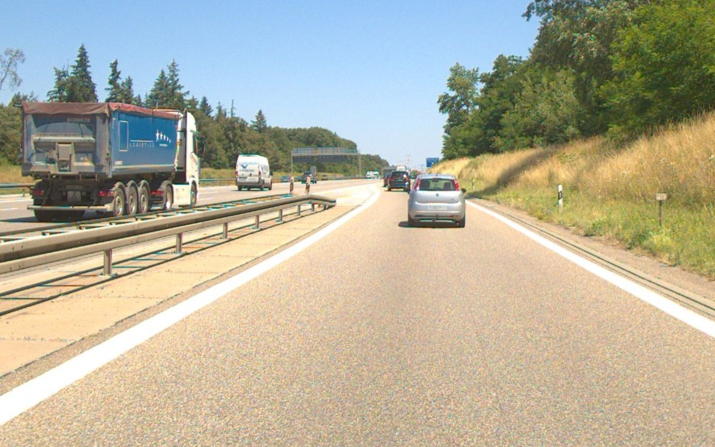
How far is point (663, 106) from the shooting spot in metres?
39.2

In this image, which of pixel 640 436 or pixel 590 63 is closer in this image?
pixel 640 436

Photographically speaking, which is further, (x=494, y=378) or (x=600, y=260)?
(x=600, y=260)

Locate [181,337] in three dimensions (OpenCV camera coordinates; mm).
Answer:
(-1586, 980, 9098)

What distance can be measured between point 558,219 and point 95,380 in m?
24.2

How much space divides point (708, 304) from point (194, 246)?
11344 millimetres

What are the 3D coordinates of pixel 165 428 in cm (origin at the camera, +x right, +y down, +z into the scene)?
(-114, 117, 606)

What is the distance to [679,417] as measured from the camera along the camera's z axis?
20.4 feet

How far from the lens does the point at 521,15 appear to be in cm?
6100

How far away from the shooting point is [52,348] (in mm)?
8596

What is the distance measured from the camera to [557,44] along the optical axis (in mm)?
60965

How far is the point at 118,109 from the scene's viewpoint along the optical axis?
29236 millimetres

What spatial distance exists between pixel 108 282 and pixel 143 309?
9.05ft

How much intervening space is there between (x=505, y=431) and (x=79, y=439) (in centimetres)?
245

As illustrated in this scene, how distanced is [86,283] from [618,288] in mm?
7116

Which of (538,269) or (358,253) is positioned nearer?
(538,269)

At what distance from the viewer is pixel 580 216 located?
27.9 meters

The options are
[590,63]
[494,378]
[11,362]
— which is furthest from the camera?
[590,63]

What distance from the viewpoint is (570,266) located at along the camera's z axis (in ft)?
53.1

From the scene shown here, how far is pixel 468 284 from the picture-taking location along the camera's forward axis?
13.6 meters

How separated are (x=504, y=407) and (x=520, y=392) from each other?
597mm

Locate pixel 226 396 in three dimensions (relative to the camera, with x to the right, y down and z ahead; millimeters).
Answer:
(-883, 1111, 6821)

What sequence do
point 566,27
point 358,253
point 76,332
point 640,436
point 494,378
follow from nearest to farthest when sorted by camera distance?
point 640,436
point 494,378
point 76,332
point 358,253
point 566,27
